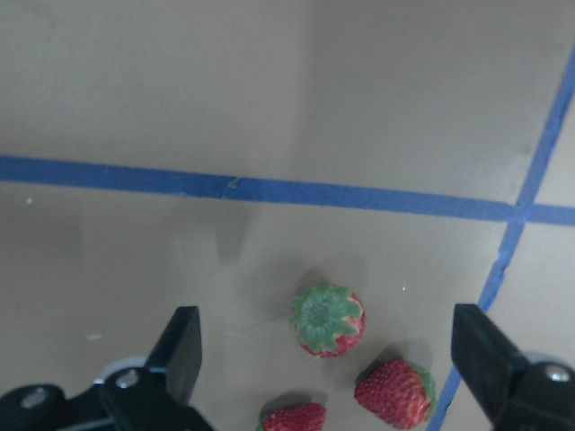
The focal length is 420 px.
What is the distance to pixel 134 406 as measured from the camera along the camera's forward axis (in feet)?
0.291

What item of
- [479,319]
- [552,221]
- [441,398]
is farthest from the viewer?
[441,398]

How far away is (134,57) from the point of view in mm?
142

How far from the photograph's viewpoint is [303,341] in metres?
0.178

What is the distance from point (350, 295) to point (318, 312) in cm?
1.6

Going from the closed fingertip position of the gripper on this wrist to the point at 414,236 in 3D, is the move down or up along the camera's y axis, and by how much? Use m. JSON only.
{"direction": "up", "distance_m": 0.028}

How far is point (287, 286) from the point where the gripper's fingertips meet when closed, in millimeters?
35

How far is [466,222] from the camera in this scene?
0.198m

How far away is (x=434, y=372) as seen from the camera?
233 millimetres

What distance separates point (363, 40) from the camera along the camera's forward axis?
0.514 feet

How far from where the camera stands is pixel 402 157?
0.584 feet

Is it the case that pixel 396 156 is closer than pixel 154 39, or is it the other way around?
pixel 154 39

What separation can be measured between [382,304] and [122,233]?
0.405 feet

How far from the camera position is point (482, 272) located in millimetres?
212

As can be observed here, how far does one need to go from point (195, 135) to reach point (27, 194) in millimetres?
64

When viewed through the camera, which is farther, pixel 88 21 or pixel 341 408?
pixel 341 408

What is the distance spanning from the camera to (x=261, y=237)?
0.584 ft

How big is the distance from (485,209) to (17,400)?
18.9 cm

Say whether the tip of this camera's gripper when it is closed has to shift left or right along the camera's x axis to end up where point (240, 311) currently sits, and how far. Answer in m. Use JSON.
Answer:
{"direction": "left", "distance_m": 0.036}

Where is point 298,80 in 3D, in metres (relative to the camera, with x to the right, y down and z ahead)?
(0.001, -0.050, 0.157)

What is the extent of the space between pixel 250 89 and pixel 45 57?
0.068 m

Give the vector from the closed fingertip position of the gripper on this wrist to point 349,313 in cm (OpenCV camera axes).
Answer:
(1.1, 0.2, 1.4)

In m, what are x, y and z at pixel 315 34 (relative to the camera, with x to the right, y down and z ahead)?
(0.008, -0.065, 0.152)

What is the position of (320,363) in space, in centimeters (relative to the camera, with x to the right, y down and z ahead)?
(1.3, 7.5, 21.2)

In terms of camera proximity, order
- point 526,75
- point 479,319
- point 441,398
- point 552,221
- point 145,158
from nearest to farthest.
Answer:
point 479,319 < point 145,158 < point 526,75 < point 552,221 < point 441,398

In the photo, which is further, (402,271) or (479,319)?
(402,271)

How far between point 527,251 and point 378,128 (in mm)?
109
